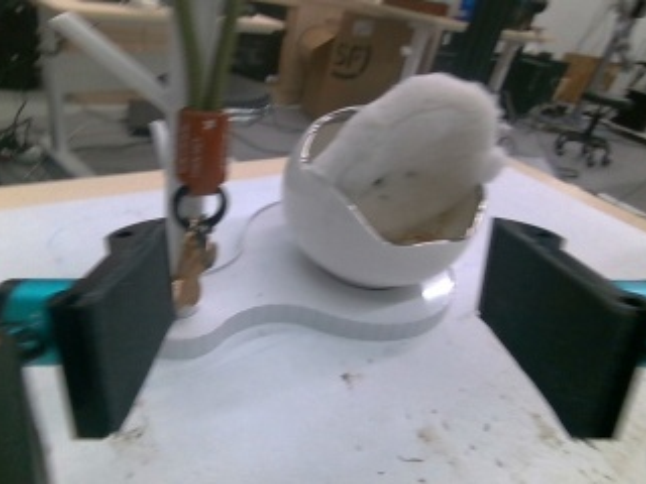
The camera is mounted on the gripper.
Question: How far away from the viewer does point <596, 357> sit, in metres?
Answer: 0.074 metres.

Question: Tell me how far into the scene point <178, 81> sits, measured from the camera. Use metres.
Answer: 0.186 metres.

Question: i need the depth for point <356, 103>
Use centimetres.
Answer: 290.0 centimetres.

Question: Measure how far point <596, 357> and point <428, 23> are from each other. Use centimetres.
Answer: 238.8 centimetres.

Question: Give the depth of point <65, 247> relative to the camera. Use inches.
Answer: 11.7 inches.

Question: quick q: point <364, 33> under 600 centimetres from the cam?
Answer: Yep.

